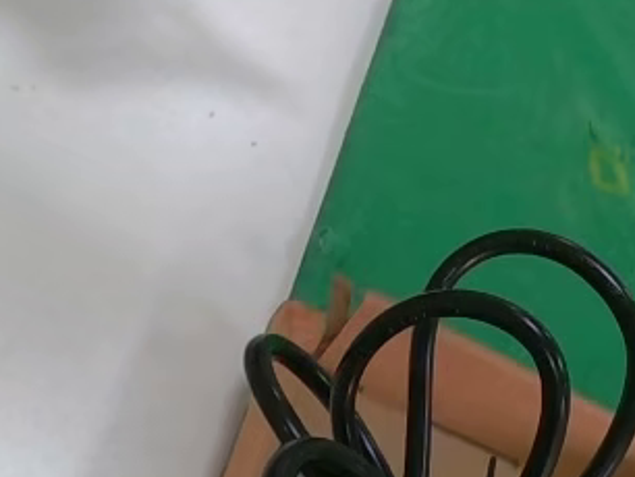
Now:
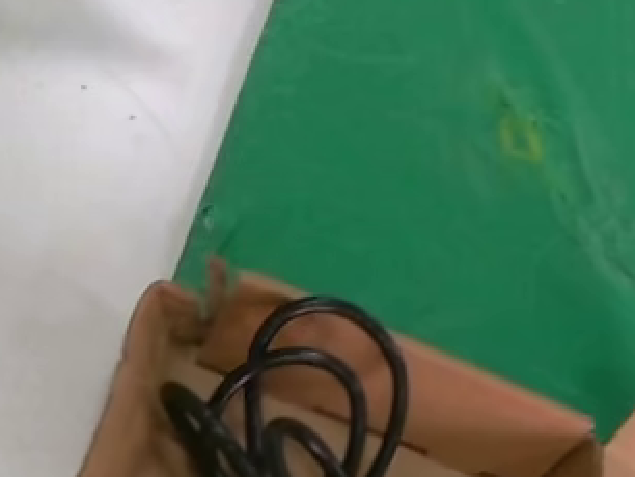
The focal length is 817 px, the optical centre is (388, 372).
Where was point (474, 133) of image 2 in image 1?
[565, 165]
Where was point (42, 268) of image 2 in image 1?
[175, 283]
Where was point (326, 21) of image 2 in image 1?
[429, 54]
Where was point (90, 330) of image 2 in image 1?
[217, 343]
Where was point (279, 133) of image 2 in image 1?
[385, 162]
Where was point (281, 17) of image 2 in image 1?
[388, 50]
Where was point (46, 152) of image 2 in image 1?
[179, 175]
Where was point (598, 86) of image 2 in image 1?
out of view
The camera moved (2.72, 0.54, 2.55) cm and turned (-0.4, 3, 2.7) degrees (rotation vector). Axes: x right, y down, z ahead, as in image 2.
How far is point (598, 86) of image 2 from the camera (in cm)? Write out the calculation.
Match in image 1: out of view, so can't triangulate
Depth by eye ~ 59.7 cm
